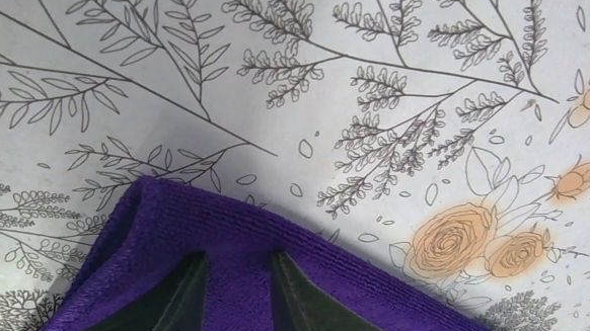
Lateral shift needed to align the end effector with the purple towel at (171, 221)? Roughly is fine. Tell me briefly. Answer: Measured left/right from the fingertips, the purple towel at (171, 221) sits 2 centimetres to the left.
